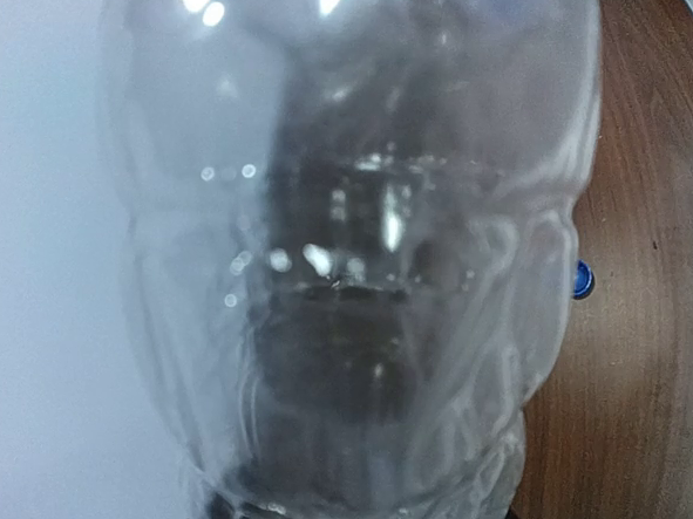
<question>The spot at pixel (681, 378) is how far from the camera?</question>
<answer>The camera is 221 millimetres from the spot at pixel (681, 378).</answer>
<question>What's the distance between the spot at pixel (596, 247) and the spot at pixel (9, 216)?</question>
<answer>approx 660 millimetres</answer>
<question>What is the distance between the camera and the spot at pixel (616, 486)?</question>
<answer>230 millimetres.</answer>
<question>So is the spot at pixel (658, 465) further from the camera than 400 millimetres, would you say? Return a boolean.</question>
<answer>false</answer>
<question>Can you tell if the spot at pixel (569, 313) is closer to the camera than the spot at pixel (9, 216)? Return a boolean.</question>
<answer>true</answer>
